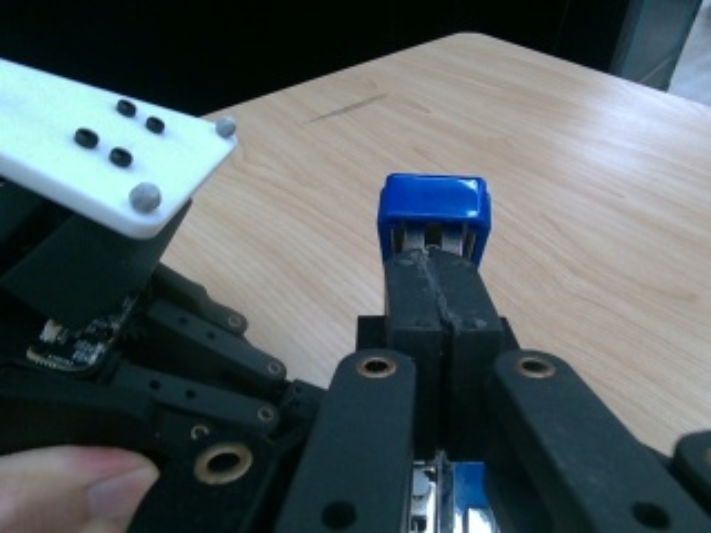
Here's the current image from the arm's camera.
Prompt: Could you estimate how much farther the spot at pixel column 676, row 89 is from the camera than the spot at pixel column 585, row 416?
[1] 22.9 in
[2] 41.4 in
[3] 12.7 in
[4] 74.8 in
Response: 4

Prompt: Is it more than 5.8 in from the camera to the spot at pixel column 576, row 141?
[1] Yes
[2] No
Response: 1

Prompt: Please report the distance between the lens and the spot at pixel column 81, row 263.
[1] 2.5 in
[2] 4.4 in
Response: 2

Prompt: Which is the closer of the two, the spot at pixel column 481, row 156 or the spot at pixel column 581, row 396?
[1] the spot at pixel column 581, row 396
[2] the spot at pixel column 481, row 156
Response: 1

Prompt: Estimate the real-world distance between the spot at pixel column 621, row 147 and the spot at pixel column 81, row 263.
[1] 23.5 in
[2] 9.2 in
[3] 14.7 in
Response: 3

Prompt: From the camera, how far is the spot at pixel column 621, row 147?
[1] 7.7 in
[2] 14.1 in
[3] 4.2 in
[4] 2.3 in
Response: 2

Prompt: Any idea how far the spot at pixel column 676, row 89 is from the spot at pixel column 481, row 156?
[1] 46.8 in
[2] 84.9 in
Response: 2

